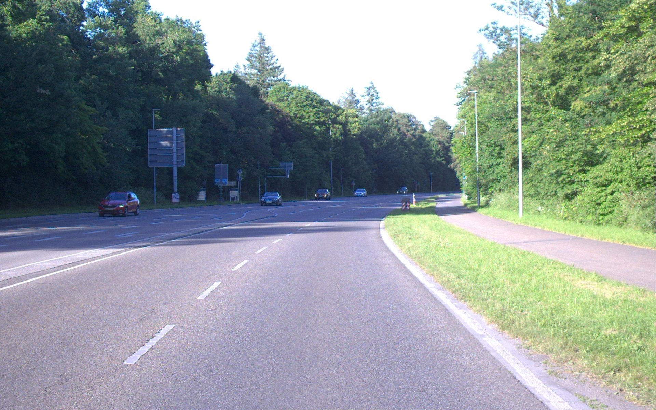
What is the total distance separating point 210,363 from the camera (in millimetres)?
10192

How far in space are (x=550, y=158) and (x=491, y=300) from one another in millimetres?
39577

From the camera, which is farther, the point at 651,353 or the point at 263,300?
the point at 263,300

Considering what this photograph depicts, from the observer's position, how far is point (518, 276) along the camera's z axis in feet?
67.3

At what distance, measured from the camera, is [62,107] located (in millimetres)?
55633

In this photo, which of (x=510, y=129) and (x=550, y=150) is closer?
(x=550, y=150)

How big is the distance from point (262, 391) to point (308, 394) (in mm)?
345

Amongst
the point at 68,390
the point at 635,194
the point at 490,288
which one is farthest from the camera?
the point at 635,194

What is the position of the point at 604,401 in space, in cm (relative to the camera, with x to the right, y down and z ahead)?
(207, 148, 868)

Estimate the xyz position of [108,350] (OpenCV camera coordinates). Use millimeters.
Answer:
(-2049, 1403, 11041)

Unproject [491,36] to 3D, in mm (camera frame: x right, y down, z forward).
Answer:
(9923, -9778, 69959)

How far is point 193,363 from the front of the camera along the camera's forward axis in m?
10.2

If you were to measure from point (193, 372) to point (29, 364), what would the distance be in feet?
4.81

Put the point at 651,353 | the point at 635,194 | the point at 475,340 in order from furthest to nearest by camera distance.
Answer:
the point at 635,194
the point at 475,340
the point at 651,353

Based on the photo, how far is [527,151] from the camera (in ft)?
210

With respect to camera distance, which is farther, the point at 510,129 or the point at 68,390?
the point at 510,129

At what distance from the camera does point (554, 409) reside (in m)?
8.34

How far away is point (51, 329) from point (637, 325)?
635 centimetres

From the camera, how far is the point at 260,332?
12.4 m

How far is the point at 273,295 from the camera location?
16801 mm

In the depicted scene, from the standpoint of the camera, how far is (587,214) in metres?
43.5

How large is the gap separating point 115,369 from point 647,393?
4.30 meters

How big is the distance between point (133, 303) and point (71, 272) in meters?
5.82
